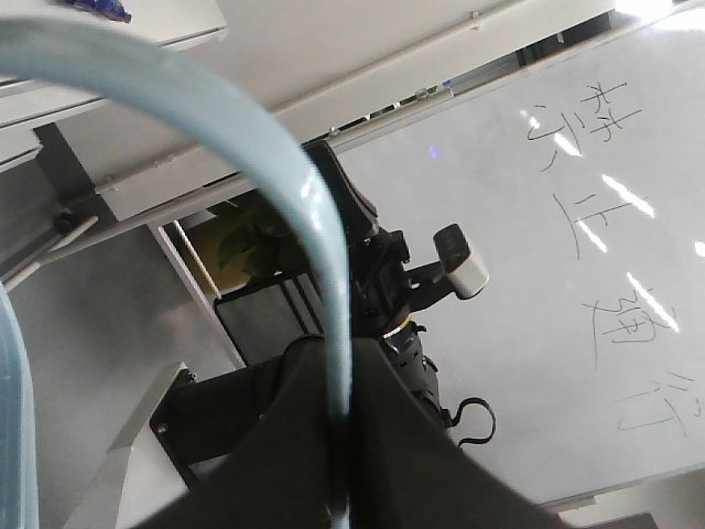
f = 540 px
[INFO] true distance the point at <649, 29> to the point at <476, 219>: 45.0 cm
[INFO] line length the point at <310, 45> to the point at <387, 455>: 114.7 cm
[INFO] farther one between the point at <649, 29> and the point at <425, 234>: the point at <425, 234>
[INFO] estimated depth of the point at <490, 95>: 103.9 cm
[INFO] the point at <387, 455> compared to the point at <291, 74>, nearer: the point at <387, 455>
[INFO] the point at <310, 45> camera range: 113.4 cm
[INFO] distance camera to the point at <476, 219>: 111.8 cm
